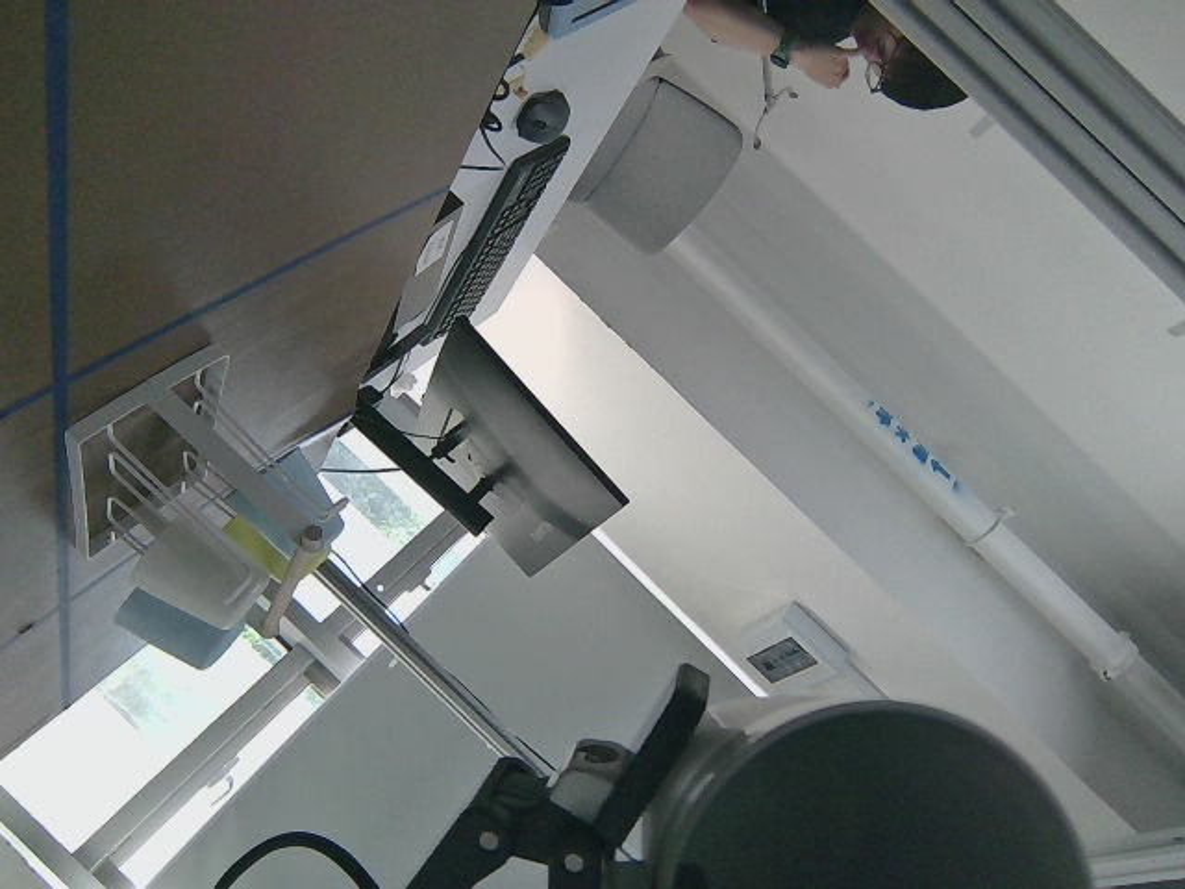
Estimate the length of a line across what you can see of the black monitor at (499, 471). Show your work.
Real span ≈ 30.6 cm
Opposite edges: (428, 392), (568, 547)
Apparent span = sqrt((568 - 428)^2 + (547 - 392)^2) = 209 px
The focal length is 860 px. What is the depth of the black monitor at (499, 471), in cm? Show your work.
Depth = focal length * real span / apparent span = 860 * 30.6 / 209 = 125.9 cm
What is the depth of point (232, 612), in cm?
67.5
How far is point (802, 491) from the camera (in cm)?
248.5
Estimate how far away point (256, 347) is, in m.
0.746
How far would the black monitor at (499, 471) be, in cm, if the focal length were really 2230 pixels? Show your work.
Depth = focal length * real span / apparent span = 2230 * 30.6 / 209 = 326.5 cm
